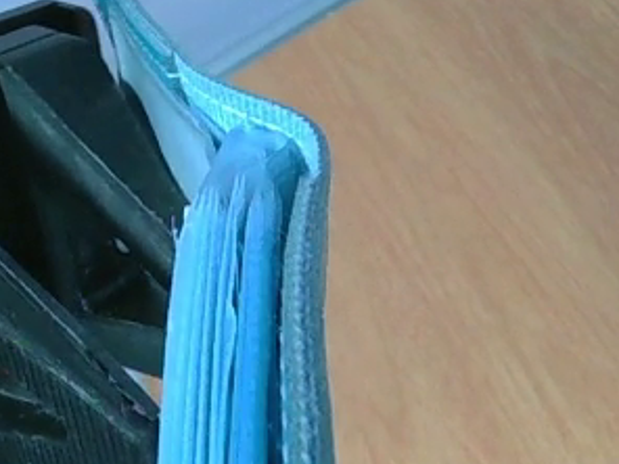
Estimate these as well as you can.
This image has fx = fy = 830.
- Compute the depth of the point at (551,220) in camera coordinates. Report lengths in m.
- roughly 0.506m
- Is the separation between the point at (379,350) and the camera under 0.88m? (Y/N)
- Y
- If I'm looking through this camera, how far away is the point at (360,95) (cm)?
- roughly 59.5cm
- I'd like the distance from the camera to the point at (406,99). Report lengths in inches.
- roughly 22.9in
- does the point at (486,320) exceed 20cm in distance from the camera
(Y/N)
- Y
